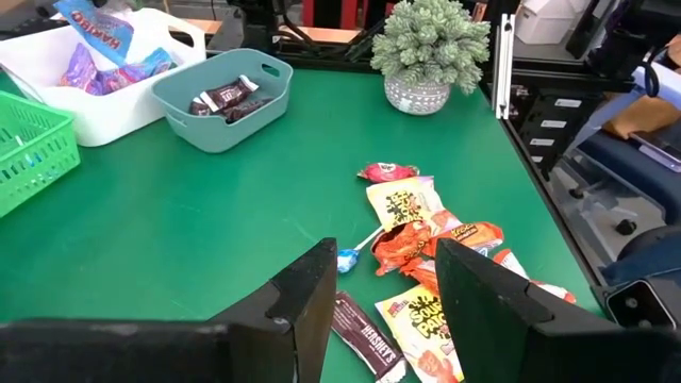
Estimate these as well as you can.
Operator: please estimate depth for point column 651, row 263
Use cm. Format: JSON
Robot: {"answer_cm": 53}
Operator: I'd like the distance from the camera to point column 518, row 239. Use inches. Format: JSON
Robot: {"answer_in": 14}
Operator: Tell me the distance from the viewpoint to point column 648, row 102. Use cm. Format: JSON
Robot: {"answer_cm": 93}
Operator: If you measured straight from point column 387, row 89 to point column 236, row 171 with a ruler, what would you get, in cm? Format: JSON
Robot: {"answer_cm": 24}
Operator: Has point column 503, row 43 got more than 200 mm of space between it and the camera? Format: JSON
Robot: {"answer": true}
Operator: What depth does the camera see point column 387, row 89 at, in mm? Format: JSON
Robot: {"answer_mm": 481}
